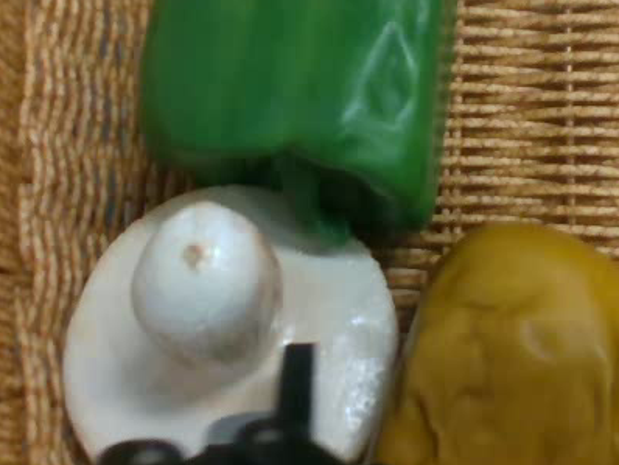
Question: Say how far the yellow potato at [518, 363] is from the green bell pepper at [308, 22].
Answer: 8 centimetres

Question: Depth to the green bell pepper at [308, 22], please.
Answer: 19 centimetres

Question: Give me the range from the camera to the yellow potato at [518, 363].
Answer: 18 centimetres

Question: Range to the white mushroom at [229, 325]?
Answer: 17 centimetres

Question: which is deeper the point at [258, 160] or the point at [95, 153]
Answer: The point at [95, 153]

Question: Judge whether the point at [199, 56] lies more than 30 centimetres away from the camera. Yes or no?
Answer: No

Question: Distance of the point at [341, 114] from the lens?
Answer: 19 centimetres

